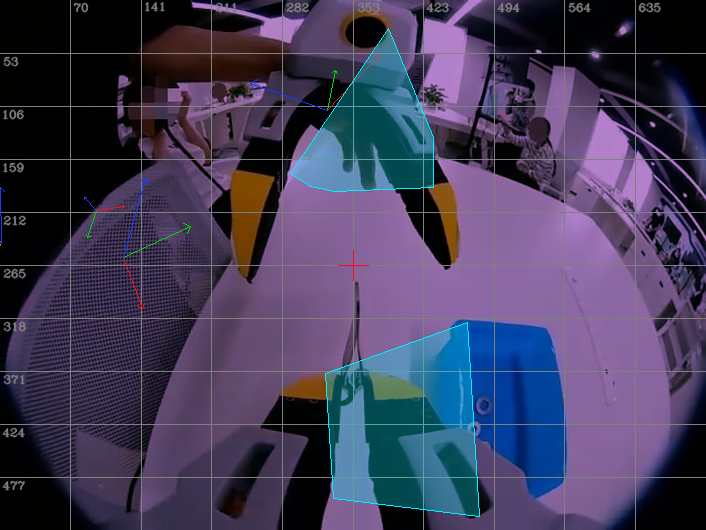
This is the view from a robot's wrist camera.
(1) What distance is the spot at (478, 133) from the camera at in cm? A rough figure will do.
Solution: 158
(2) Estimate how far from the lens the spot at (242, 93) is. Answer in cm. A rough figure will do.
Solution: 242
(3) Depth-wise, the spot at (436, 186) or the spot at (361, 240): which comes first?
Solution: spot at (436, 186)
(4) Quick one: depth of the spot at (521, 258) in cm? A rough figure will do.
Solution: 33
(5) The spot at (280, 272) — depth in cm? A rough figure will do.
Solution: 27
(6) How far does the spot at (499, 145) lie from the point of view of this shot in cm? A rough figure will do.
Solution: 173
